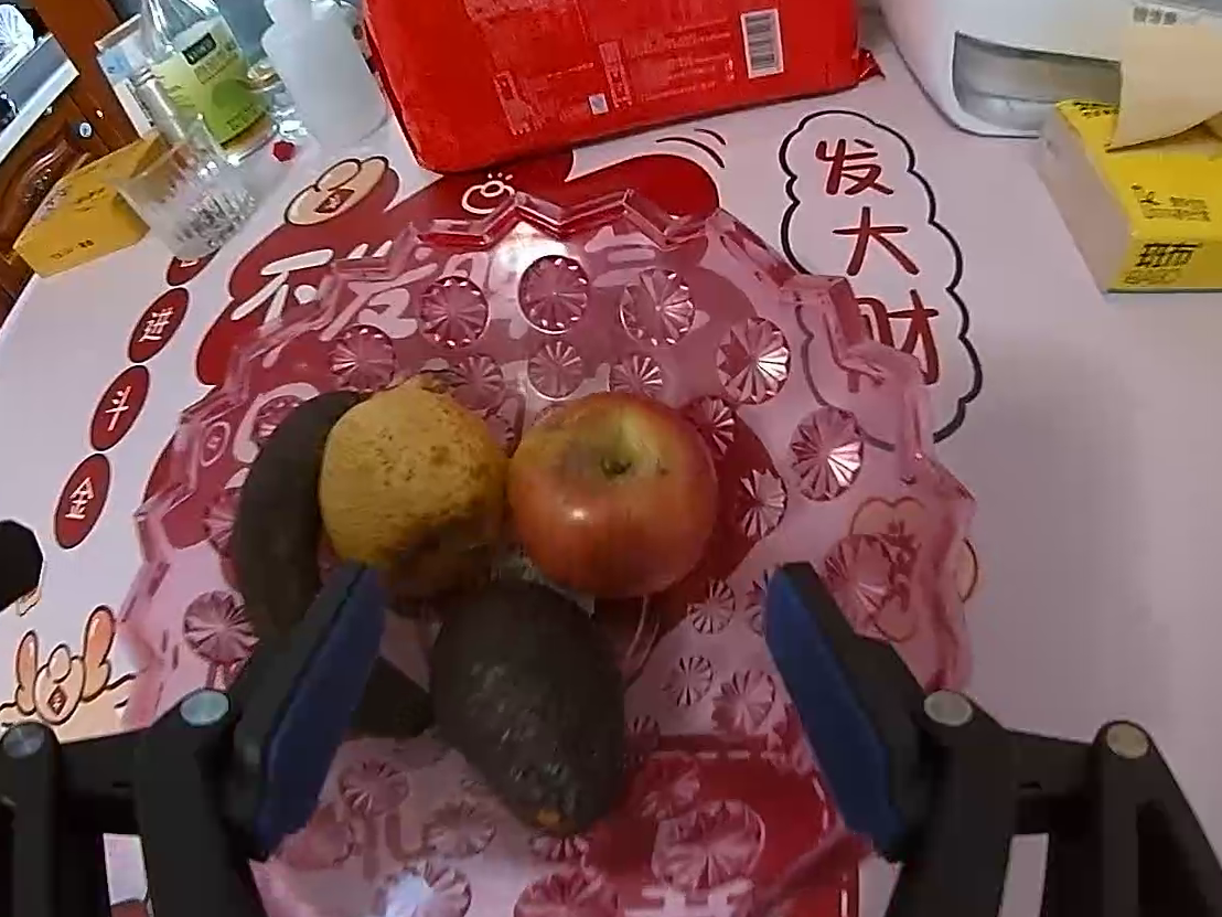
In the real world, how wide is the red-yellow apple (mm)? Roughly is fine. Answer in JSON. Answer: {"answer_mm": 64}
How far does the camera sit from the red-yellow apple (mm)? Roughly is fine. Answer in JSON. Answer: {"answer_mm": 194}
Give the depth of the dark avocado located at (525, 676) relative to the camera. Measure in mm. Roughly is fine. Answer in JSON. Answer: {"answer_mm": 170}
